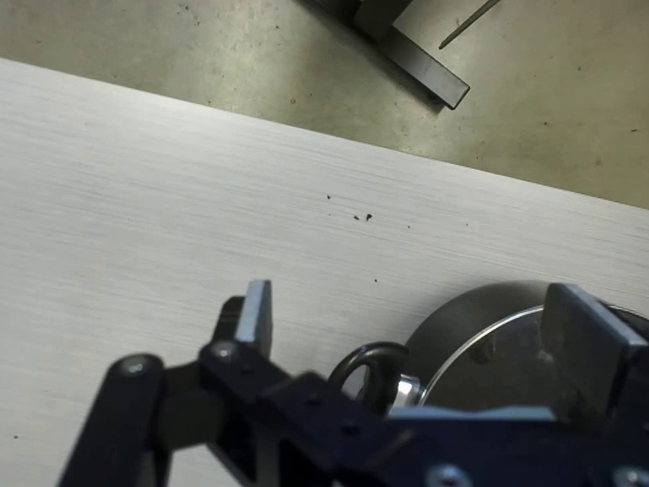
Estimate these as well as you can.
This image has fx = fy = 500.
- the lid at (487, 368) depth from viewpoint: 42cm
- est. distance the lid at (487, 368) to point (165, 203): 31cm
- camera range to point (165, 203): 45cm
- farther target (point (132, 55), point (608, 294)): point (132, 55)
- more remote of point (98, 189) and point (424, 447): point (98, 189)
